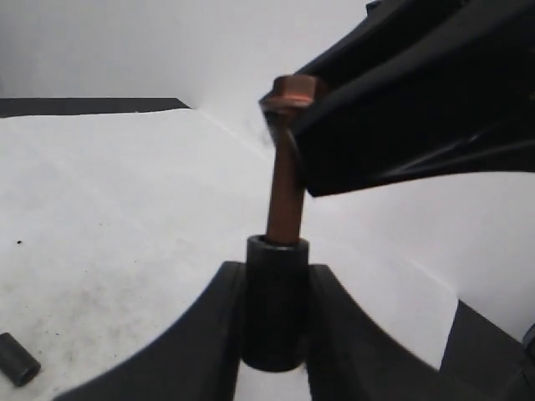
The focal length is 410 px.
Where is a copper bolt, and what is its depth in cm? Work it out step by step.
Location: (294, 92)
Opposite edges: (267, 239), (297, 75)
Apparent size = sqrt((297 - 267)^2 + (239 - 75)^2) = 167 px
Physical size ≈ 4.5 cm
Distance from the camera = focal length * physical size / apparent size = 410 * 4.5 / 167 = 11.0 cm
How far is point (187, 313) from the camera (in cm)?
8.7
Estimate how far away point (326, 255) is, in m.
0.599
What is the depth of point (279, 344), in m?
0.107
